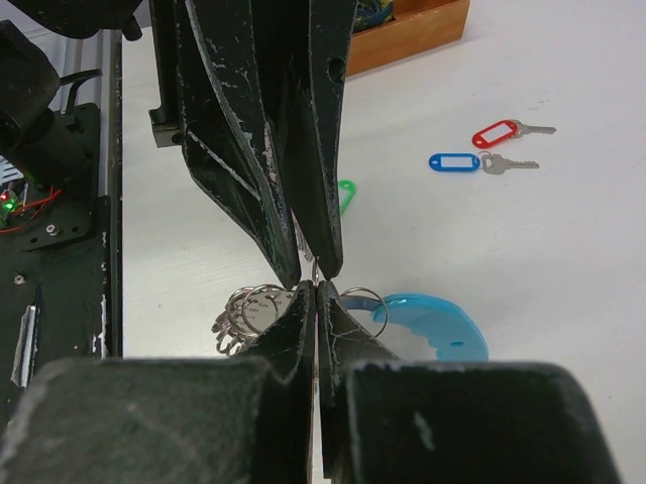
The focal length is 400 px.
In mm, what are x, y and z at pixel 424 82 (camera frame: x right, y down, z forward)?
(116, -184, 448)

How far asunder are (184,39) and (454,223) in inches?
11.01

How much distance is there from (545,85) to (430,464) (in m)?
0.501

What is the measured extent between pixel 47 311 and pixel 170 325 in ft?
0.373

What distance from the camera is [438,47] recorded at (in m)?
0.475

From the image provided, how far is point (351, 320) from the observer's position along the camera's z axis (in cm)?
10.4

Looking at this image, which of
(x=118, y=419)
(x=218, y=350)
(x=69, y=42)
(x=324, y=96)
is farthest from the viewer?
(x=69, y=42)

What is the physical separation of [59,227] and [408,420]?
433 millimetres

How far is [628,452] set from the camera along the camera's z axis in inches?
10.08

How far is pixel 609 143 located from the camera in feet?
1.252

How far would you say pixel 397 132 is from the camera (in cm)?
41.3

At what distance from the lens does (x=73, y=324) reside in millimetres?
334

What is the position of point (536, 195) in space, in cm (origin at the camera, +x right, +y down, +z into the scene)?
(19.6, -4.4, 36.0)

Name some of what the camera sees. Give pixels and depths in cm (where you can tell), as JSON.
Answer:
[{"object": "red-tagged key", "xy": [497, 132], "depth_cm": 39.7}, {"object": "green tag", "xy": [345, 195]}, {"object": "blue-tagged key", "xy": [454, 162], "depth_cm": 38.4}]

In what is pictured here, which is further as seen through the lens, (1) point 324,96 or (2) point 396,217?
(2) point 396,217

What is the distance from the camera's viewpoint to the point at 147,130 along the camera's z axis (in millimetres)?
448

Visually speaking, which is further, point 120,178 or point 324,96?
point 120,178

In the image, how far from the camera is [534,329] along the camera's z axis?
300 mm
